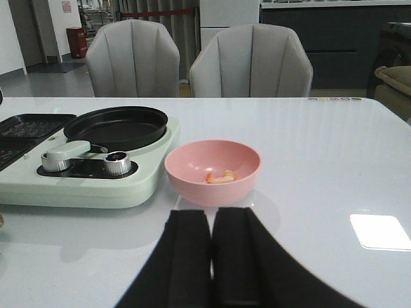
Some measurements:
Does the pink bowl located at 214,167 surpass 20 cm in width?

No

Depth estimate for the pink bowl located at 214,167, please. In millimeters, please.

About 483 mm

